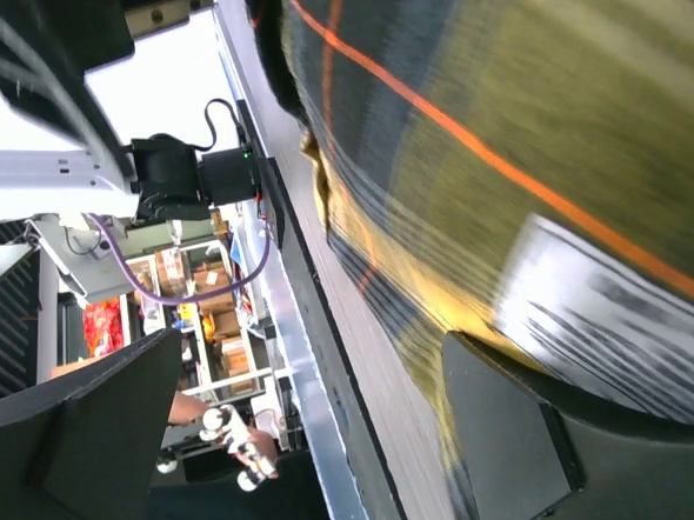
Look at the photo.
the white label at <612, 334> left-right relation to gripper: Right.
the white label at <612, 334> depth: 8.2 cm.
